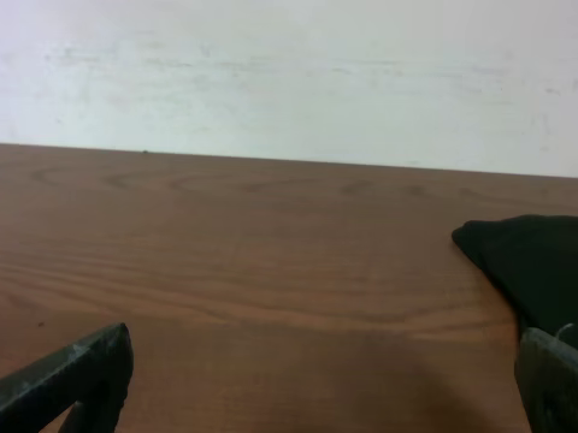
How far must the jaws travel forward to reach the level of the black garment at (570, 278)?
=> 23.0 centimeters
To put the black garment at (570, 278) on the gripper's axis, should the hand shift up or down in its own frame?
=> down
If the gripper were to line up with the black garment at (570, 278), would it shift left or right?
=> right
